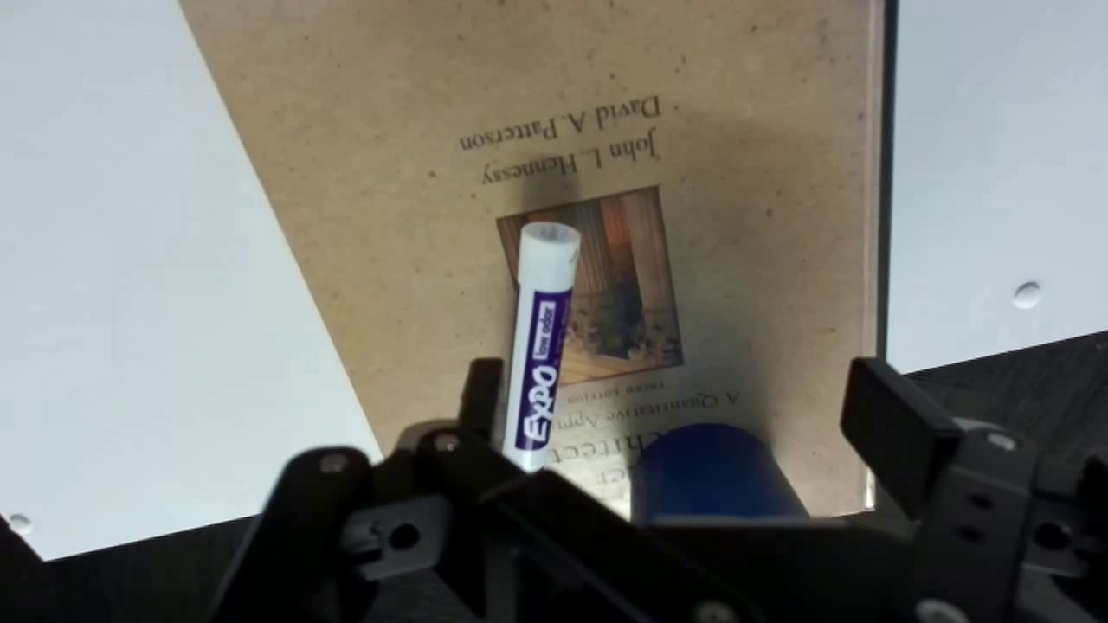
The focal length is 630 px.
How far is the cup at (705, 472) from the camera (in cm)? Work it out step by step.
Actual size: about 5.3 cm
Opposite edges: (633, 474), (780, 470)
Apparent size = sqrt((780 - 633)^2 + (474 - 470)^2) = 147 px
Distance = focal length * actual size / apparent size = 630 * 5.3 / 147 = 22.7 cm
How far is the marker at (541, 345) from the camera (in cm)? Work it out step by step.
Actual size: about 1.6 cm
Opposite edges: (513, 343), (562, 348)
Apparent size = sqrt((562 - 513)^2 + (348 - 343)^2) = 49 px
Distance = focal length * actual size / apparent size = 630 * 1.6 / 49 = 20.6 cm
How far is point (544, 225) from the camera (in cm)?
19.9
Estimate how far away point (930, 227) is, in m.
0.31
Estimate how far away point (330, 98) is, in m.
0.18
